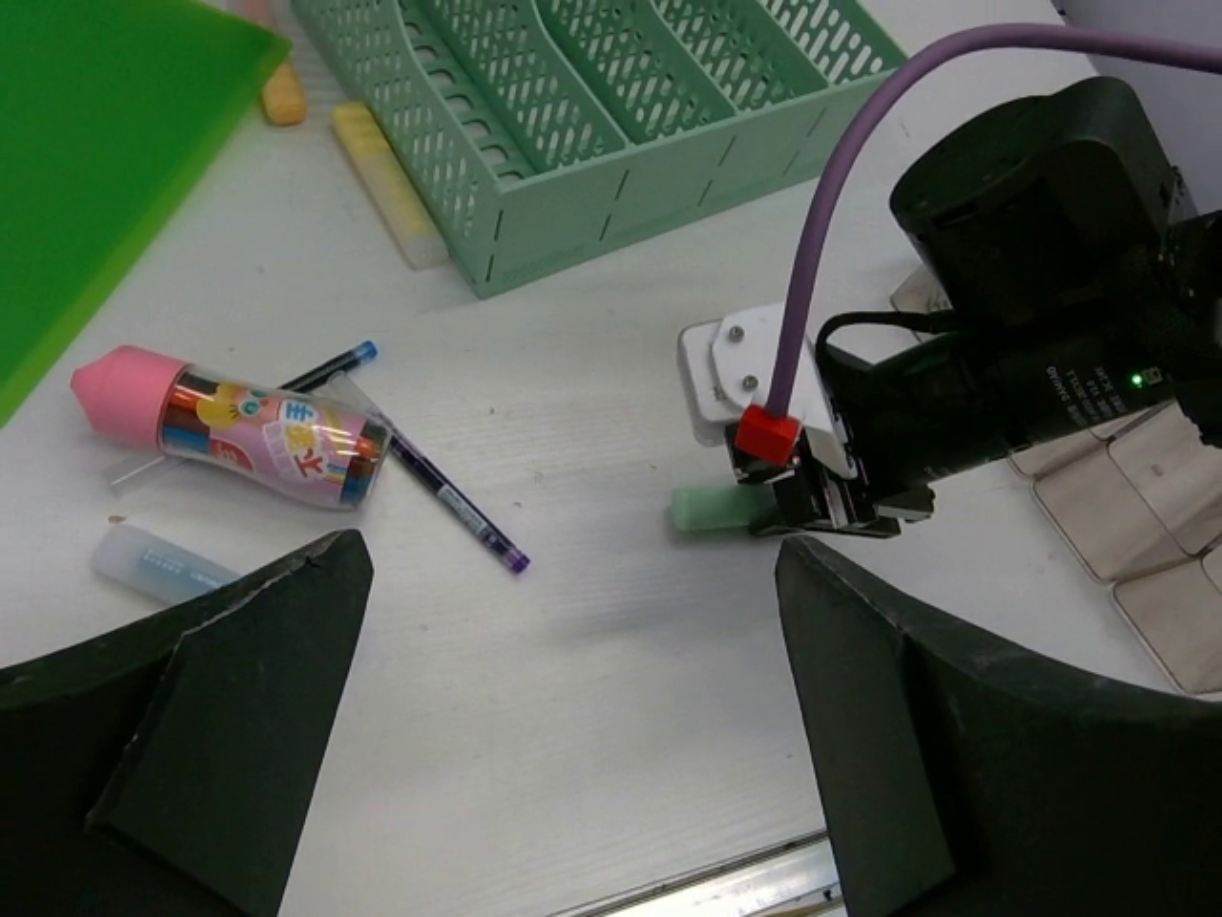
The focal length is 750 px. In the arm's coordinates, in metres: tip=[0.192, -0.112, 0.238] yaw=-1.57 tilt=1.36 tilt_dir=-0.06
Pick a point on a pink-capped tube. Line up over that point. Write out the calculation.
Pink-capped tube: pixel (251, 426)
Going straight down, the gripper lands at: (448, 715)
Error right in the picture ≈ -0.101 m
Error up in the picture ≈ 0.109 m
Picture right, in the arm's axes = (cos(yaw), sin(yaw)) = (cos(-1.57), sin(-1.57)) = (0.001, -1.000)
Picture up, in the arm's axes = (-sin(yaw), cos(yaw)) = (1.000, 0.001)
Move = error right * picture right + error up * picture up = -0.101 * (0.001, -1.000) + 0.109 * (1.000, 0.001) = (0.109, 0.101) m
Goal = tip + move = (0.192, -0.112) + (0.109, 0.101) = (0.301, -0.011) m
Distance to move = sqrt(0.109^2 + 0.101^2) = 0.149 m
Lined up before moving (within 0.02 m)? 0.149 >= 0.02, so no
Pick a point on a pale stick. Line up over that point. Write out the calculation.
Pale stick: pixel (174, 558)
Going straight down, the gripper lands at: (448, 715)
Error right in the picture ≈ -0.128 m
Error up in the picture ≈ 0.059 m
Picture right, in the arm's axes = (cos(yaw), sin(yaw)) = (cos(-1.57), sin(-1.57)) = (0.001, -1.000)
Picture up, in the arm's axes = (-sin(yaw), cos(yaw)) = (1.000, 0.001)
Move = error right * picture right + error up * picture up = -0.128 * (0.001, -1.000) + 0.059 * (1.000, 0.001) = (0.059, 0.128) m
Goal = tip + move = (0.192, -0.112) + (0.059, 0.128) = (0.251, 0.016) m
Distance to move = sqrt(0.059^2 + 0.128^2) = 0.141 m
Lined up before moving (within 0.02 m)? 0.141 >= 0.02, so no
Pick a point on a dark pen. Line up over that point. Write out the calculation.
Dark pen: pixel (451, 495)
Going straight down, the gripper lands at: (448, 715)
Error right in the picture ≈ -0.009 m
Error up in the picture ≈ 0.104 m
Picture right, in the arm's axes = (cos(yaw), sin(yaw)) = (cos(-1.57), sin(-1.57)) = (0.001, -1.000)
Picture up, in the arm's axes = (-sin(yaw), cos(yaw)) = (1.000, 0.001)
Move = error right * picture right + error up * picture up = -0.009 * (0.001, -1.000) + 0.104 * (1.000, 0.001) = (0.104, 0.009) m
Goal = tip + move = (0.192, -0.112) + (0.104, 0.009) = (0.296, -0.103) m
Distance to move = sqrt(0.104^2 + 0.009^2) = 0.104 m
Lined up before moving (within 0.02 m)? 0.104 >= 0.02, so no
